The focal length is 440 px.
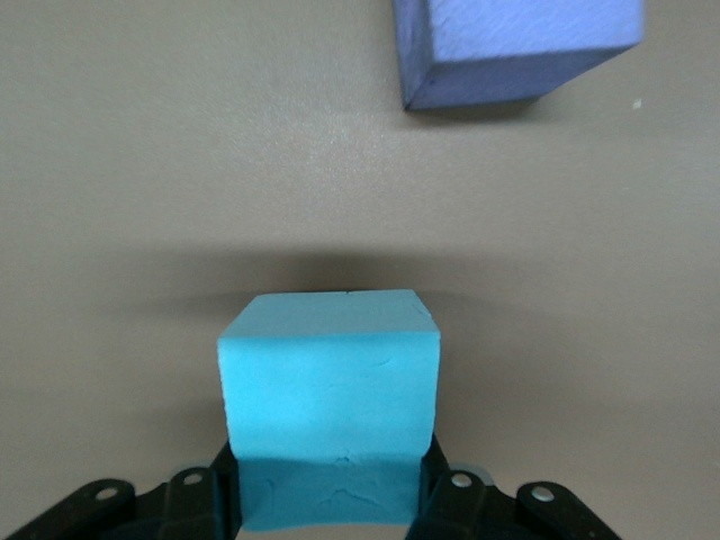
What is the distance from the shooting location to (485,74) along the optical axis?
0.450ft

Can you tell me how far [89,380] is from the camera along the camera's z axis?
19.4cm

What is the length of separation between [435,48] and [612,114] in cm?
10.8

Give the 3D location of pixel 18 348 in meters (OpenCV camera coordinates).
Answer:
(-0.151, 0.032, 0.189)

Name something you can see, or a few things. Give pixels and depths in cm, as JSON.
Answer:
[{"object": "block", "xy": [329, 381], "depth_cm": 12.1}]

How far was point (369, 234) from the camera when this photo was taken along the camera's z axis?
188 millimetres

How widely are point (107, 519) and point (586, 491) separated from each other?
0.695 ft

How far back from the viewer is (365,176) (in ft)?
0.603

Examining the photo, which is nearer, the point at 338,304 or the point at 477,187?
the point at 338,304

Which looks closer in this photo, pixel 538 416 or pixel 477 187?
pixel 477 187

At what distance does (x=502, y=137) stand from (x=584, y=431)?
0.145m

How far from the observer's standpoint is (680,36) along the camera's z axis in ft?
0.592

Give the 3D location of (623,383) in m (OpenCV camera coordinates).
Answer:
(0.124, 0.052, 0.206)

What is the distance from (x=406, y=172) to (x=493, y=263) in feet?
0.182

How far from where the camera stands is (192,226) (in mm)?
184

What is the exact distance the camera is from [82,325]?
189 mm

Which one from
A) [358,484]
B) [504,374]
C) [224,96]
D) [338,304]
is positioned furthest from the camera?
[504,374]

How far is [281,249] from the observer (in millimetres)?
187
